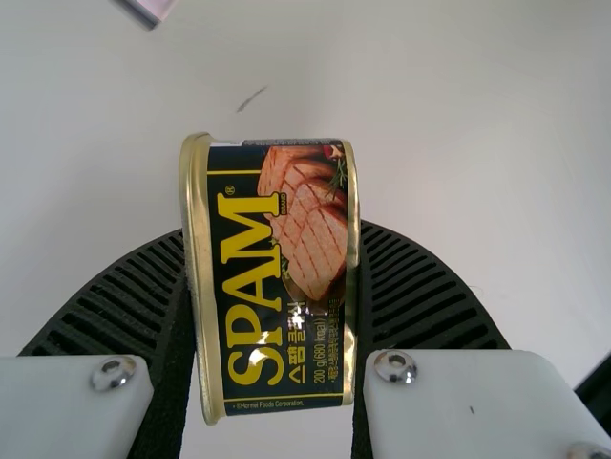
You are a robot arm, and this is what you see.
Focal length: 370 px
Operator: Is the spot at (124,15) more distant from the camera than 49 centimetres? Format: JSON
Robot: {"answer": false}
Operator: Compute the depth difference, the spot at (382,213) minus the spot at (214,251). (Unit: cm) Format: JSON
Robot: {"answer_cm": 13.2}
Operator: 10 centimetres: is the spot at (14,98) farther than that from the camera? Format: JSON
Robot: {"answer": true}
Operator: what depth is the spot at (41,156) at
(Unit: cm) Format: JSON
Robot: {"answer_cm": 22.9}
Operator: how far is the spot at (332,70) from the spot at (444,41) in real life
(Unit: cm) Format: JSON
Robot: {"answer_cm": 6.8}
Operator: So how far away from us is the spot at (332,70) in this picture (cm)? Format: JSON
Robot: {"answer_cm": 22.1}
Operator: From the camera, how far is the spot at (444,41) (cm)? Format: JSON
Robot: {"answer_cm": 21.8}
